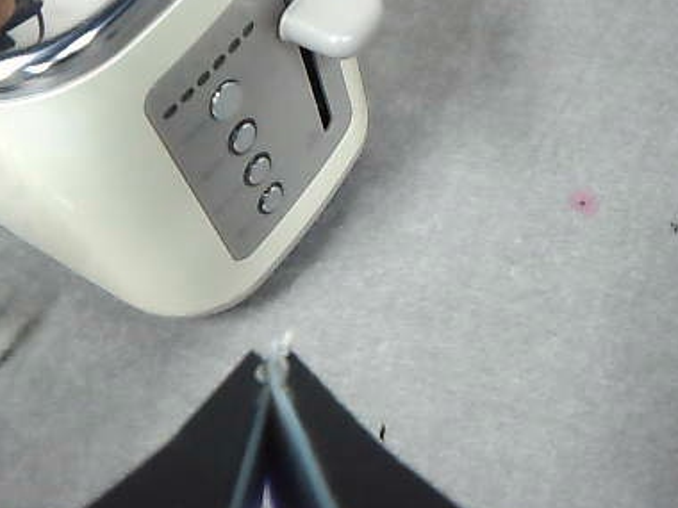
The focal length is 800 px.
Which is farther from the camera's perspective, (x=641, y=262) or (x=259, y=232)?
(x=641, y=262)

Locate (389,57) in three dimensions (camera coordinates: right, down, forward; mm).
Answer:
(26, -102, 414)

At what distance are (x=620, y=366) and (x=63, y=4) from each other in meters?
0.243

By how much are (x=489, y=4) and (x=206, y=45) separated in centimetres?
22.6

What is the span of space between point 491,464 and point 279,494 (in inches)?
8.49

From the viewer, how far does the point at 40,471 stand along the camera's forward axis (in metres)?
0.344

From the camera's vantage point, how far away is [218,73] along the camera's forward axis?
25.0cm

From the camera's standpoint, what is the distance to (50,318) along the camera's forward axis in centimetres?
37.6

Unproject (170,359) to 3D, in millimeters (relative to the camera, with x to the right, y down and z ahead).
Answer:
(-75, 47, 357)

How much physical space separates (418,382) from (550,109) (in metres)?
0.147

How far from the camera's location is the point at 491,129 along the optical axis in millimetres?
385

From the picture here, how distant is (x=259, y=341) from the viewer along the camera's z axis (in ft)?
1.162

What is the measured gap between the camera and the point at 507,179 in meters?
0.372

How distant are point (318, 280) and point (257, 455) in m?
0.260

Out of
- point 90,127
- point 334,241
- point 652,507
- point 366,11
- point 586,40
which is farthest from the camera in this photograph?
point 586,40

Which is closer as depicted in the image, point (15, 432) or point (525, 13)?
point (15, 432)

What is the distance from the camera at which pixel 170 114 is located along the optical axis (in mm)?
243

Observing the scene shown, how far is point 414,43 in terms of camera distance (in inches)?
16.38

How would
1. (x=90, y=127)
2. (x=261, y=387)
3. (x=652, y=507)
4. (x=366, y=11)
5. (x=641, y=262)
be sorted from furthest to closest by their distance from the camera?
(x=641, y=262) > (x=652, y=507) > (x=366, y=11) > (x=90, y=127) > (x=261, y=387)

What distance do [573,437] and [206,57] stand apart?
19.7 cm

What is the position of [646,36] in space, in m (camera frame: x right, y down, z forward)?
(0.148, -0.105, 0.395)

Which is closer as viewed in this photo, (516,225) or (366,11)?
(366,11)

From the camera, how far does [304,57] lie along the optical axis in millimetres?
285
